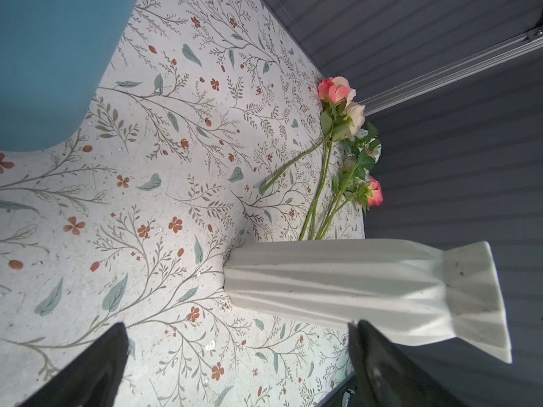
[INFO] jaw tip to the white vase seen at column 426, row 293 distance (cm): 14.3
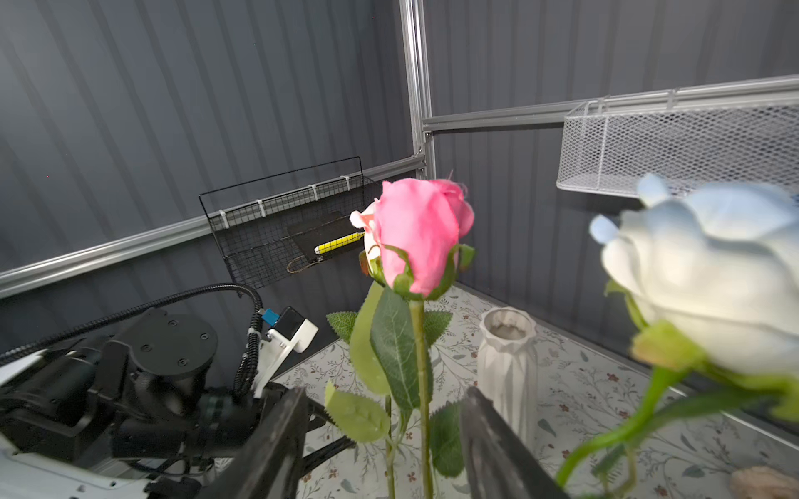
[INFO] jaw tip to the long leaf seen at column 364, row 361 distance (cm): 9.3
